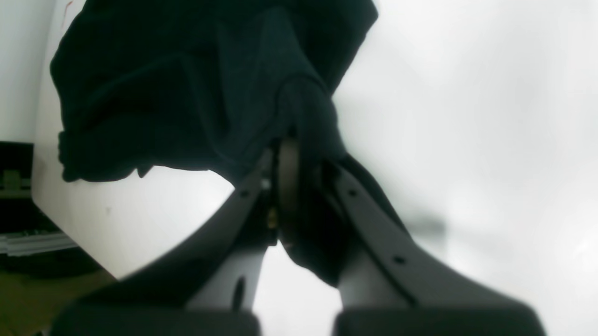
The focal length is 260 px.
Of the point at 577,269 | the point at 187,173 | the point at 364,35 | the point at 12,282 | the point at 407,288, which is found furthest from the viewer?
the point at 12,282

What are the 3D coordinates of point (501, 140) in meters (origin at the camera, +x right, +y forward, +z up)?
(0.110, 0.138, 0.015)

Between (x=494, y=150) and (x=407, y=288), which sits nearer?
(x=407, y=288)

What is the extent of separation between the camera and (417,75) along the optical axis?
164 mm

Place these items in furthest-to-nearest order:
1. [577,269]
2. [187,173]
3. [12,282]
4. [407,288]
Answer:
1. [12,282]
2. [187,173]
3. [577,269]
4. [407,288]

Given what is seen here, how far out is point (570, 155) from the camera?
0.401 ft

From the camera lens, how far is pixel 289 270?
0.705 feet

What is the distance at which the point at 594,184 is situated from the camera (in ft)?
0.39

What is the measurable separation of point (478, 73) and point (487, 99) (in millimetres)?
16

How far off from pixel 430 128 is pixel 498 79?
4.2cm

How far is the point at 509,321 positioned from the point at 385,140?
0.14 meters

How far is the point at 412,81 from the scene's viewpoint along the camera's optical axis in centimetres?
16.5

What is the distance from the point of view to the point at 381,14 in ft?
0.58

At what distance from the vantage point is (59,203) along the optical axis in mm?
553

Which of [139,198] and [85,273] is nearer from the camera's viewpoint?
[139,198]

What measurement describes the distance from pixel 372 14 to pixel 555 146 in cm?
13.4

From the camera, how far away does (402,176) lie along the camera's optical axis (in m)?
0.17

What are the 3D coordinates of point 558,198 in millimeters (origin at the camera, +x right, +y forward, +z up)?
(129, 125, -15)

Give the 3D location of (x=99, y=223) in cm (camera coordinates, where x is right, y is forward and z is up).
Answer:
(-34.0, 43.3, -9.5)

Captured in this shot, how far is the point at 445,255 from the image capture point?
152 mm

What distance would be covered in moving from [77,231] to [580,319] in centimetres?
67.6

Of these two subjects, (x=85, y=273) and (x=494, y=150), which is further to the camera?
(x=85, y=273)
